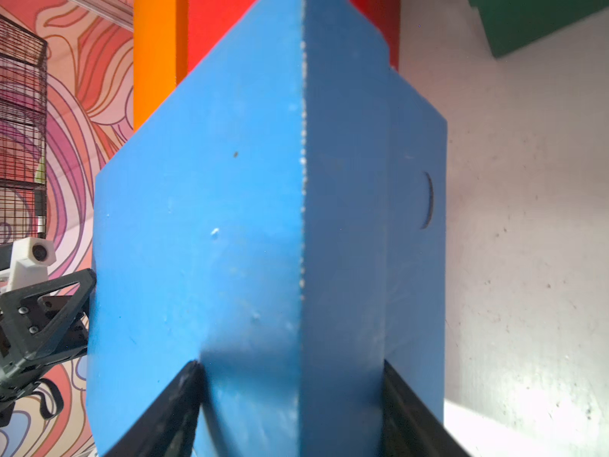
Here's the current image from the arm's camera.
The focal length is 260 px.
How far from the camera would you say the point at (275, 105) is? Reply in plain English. About 0.064 m from the camera.
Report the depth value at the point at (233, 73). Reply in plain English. 0.078 m, roughly.
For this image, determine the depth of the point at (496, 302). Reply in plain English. I'd say 0.217 m.
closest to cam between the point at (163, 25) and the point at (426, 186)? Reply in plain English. The point at (426, 186) is the nearer one.
